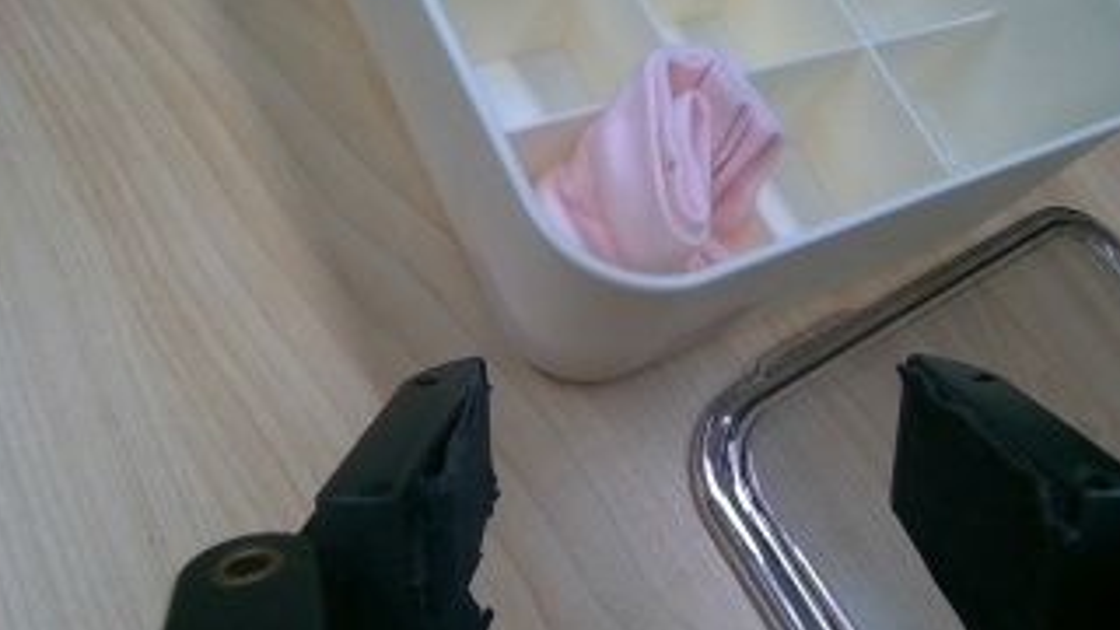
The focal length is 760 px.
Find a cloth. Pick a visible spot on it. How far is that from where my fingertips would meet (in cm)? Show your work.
Where the fingertips would meet: pixel (689, 401), depth ≈ 11.2 cm
Cloth: pixel (670, 166), depth ≈ 17.3 cm
Ahead = object depth − fingertip depth = 17.3 − 11.2 = 6.1 cm
Right of the fingertips ≈ 0.1 cm
Down from the fingertips ≈ -5.0 cm
Straight-line distance = √(ahead² + right² + down²) = √(6.1² + 0.1² + (-5.0)²) = 7.9 cm
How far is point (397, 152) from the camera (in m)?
0.226
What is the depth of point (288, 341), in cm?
19.8
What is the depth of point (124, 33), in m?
0.217
